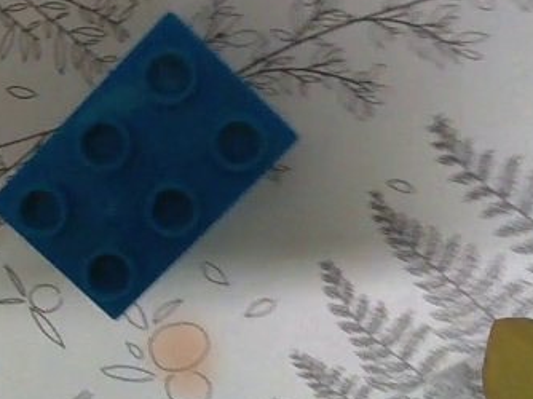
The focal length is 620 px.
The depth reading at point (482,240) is 14 cm.
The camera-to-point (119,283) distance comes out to 11 cm.
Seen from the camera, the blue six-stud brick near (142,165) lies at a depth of 10 cm.
